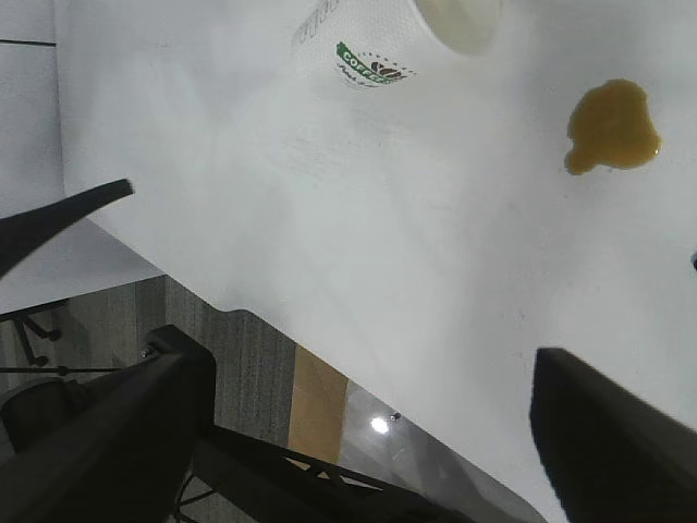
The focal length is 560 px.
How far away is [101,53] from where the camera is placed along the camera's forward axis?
1.964 ft

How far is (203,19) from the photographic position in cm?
48.9

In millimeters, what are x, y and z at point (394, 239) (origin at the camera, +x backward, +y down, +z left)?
(-396, -7, -30)

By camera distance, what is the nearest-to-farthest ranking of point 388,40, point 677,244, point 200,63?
point 677,244 → point 388,40 → point 200,63

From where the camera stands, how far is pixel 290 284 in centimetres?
47.1

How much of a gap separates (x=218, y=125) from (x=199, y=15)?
96mm

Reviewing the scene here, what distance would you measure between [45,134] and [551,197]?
0.605m

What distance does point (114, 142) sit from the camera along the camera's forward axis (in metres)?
0.609

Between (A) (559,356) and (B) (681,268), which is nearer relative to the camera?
(A) (559,356)

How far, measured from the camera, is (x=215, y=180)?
0.512 m

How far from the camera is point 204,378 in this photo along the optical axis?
56.6 centimetres

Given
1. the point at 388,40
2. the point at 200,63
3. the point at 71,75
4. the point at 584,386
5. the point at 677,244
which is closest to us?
the point at 584,386

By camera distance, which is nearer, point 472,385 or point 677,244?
point 677,244

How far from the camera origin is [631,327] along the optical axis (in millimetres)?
307

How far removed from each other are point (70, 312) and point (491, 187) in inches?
108.32

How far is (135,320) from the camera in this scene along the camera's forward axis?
91.15 inches

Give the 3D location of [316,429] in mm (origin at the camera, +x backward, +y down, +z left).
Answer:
(-1813, 584, 116)

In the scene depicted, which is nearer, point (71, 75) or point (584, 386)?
point (584, 386)

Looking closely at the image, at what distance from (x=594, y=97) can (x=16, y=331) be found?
3.261 meters

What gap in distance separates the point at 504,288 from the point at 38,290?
628 millimetres

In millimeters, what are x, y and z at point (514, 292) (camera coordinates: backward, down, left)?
(-346, 27, -100)

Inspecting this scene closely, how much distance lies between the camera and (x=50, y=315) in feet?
9.248
